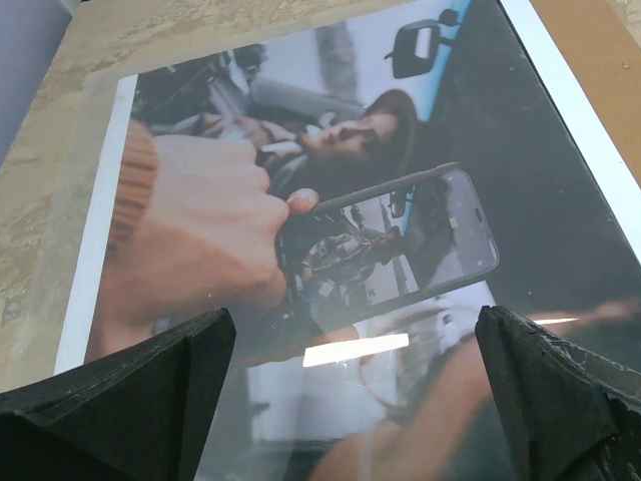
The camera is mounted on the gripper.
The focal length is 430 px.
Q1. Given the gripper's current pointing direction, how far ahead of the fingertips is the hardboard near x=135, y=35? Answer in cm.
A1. 28.5

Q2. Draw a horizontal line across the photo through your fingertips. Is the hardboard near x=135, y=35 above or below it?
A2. above

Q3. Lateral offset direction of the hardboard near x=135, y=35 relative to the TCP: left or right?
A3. left

